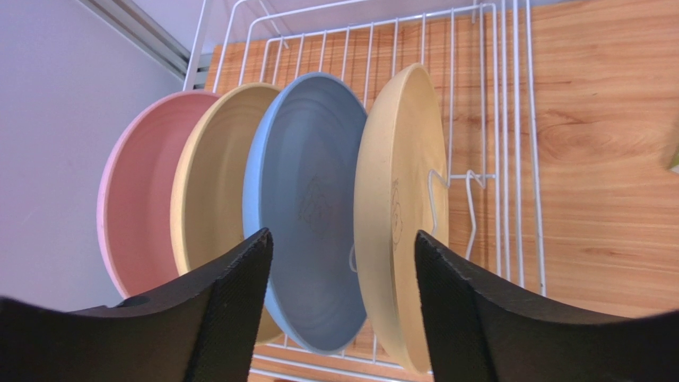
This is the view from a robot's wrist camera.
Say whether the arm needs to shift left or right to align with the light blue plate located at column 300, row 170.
Left.
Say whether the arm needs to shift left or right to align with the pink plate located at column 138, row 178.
Left.
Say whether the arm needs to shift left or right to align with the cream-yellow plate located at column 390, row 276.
Right.
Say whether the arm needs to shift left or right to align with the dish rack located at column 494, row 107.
Right.
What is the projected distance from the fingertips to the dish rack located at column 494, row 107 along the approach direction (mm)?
214 mm.
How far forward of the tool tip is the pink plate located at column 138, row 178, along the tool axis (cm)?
7.2 cm.
